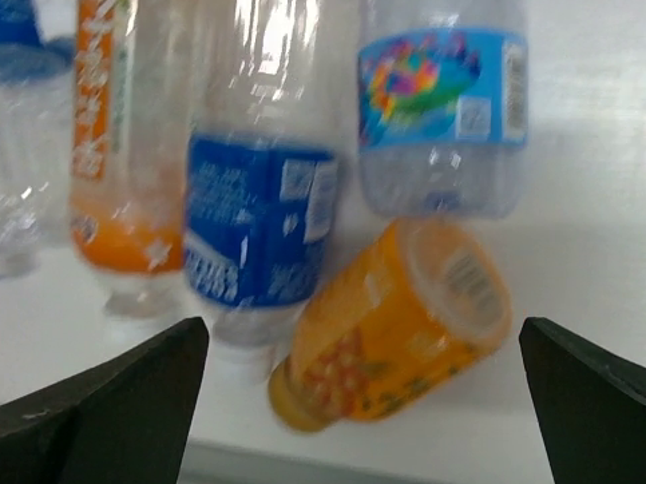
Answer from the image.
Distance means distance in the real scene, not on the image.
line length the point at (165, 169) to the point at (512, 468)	21.5cm.
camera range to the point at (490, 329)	18.8cm.
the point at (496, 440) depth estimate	24.5cm.
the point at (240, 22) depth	23.4cm.
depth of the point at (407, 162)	18.3cm.
